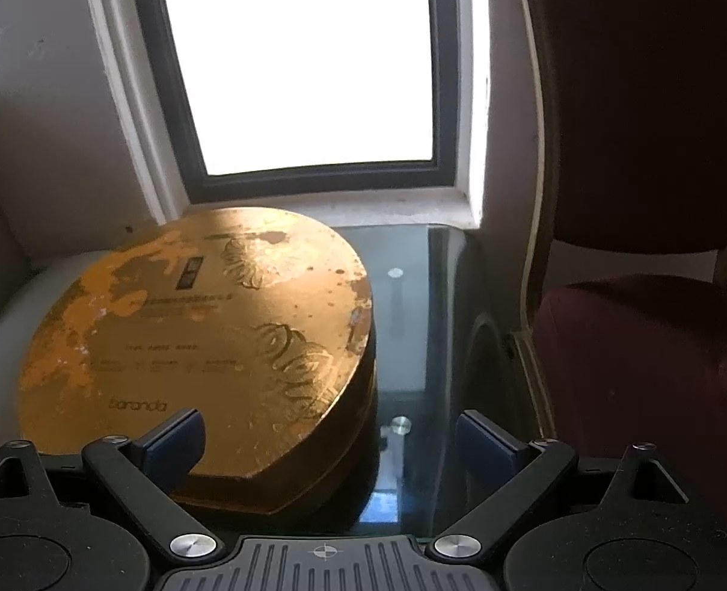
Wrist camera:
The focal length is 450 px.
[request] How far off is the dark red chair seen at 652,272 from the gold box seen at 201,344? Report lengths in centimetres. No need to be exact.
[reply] 62
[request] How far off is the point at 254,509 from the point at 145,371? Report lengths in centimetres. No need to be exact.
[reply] 16
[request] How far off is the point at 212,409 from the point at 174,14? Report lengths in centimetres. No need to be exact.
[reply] 70
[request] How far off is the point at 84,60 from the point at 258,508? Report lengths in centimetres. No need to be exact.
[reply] 69
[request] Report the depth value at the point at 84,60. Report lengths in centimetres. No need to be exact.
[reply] 54
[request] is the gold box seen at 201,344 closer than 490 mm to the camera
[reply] yep
